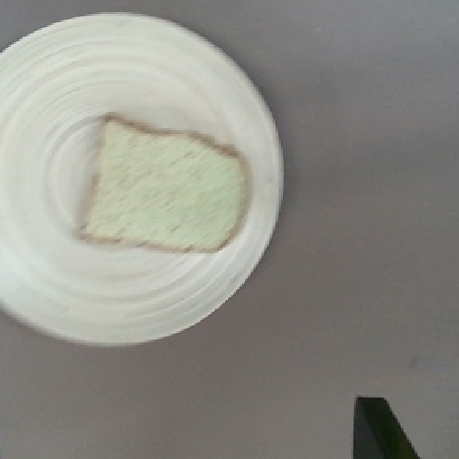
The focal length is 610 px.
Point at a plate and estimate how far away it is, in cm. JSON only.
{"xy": [19, 145], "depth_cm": 55.2}
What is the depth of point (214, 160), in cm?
55.7
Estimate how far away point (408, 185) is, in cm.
63.8
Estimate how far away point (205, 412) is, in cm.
65.3
